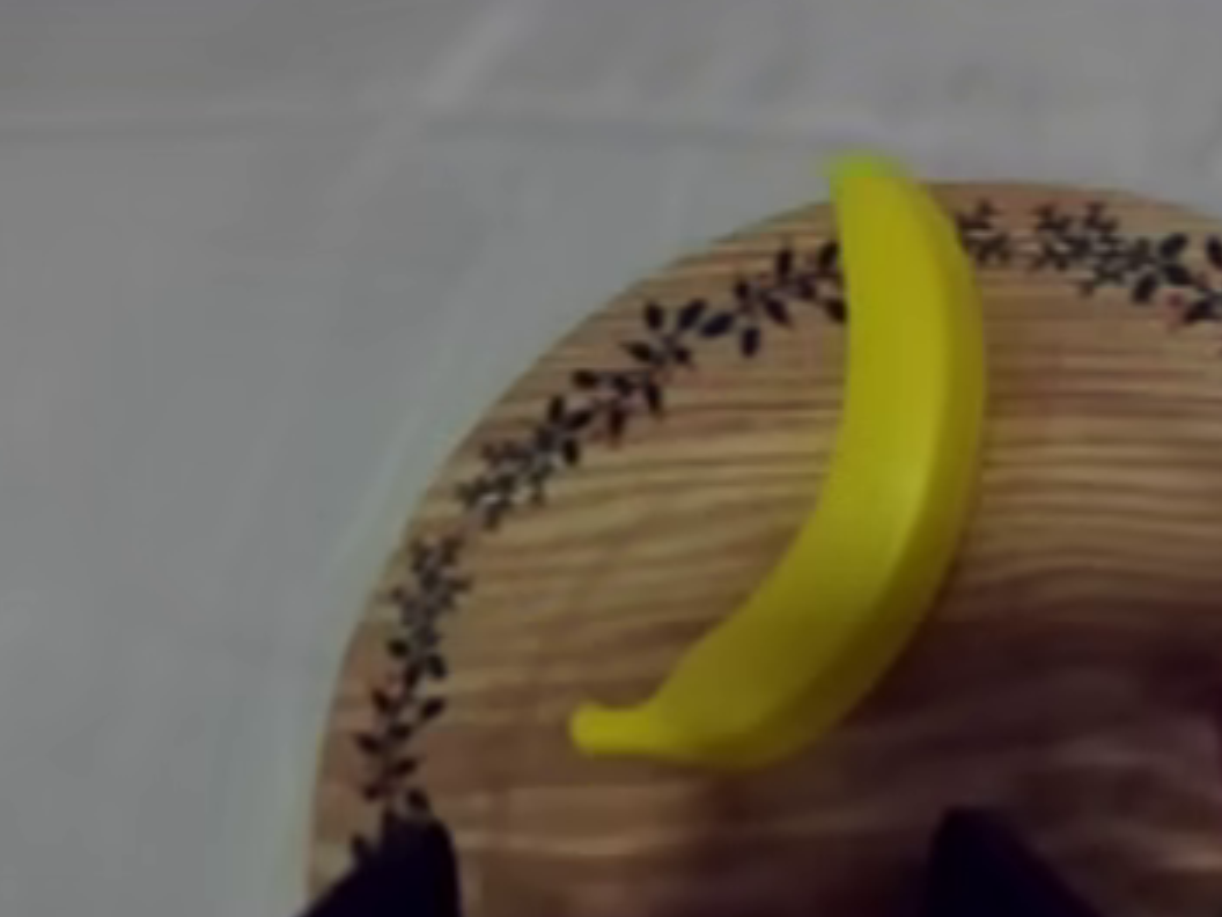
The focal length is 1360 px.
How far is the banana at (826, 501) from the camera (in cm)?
29.7
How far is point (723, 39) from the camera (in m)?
0.363
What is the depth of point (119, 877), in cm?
36.2
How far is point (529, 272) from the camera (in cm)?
36.3
